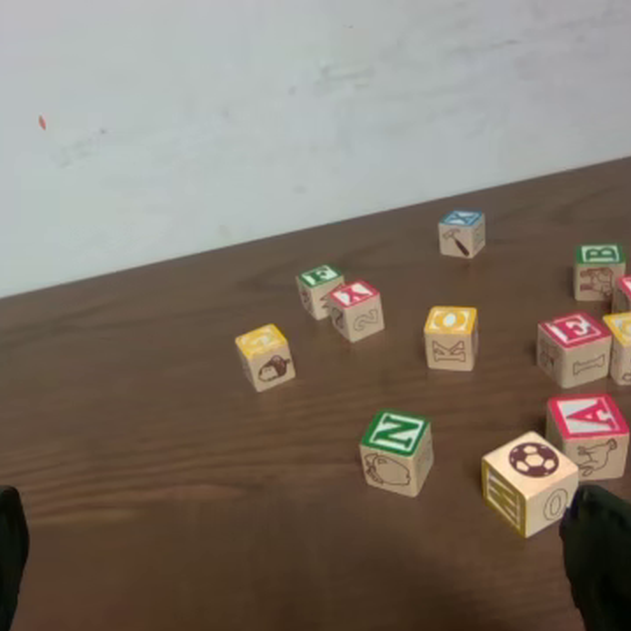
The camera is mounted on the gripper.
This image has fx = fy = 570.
To grasp the yellow-faced cube seen at (262, 345), the gripper must open about 32 millimeters.
In camera coordinates, the yellow-faced cube seen at (262, 345) has a depth of 387 millimeters.
